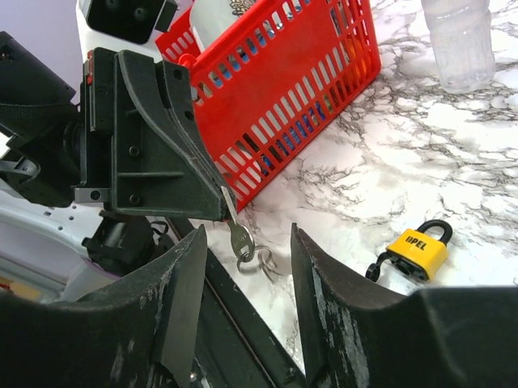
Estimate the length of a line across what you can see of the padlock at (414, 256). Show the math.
Physical size ≈ 4.6 cm
Endpoints: (397, 241), (434, 274)
Apparent size = √((434 - 397)² + (274 - 241)²) = 50 px
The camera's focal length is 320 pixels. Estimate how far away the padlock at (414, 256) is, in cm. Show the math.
Depth = focal length × physical size / apparent size = 320 × 4.6 / 50 = 29.4 cm
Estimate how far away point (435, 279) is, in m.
0.311
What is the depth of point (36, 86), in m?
0.225
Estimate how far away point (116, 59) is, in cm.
19.1
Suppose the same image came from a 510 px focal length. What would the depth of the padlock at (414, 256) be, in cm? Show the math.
Depth = focal length × physical size / apparent size = 510 × 4.6 / 50 = 46.9 cm
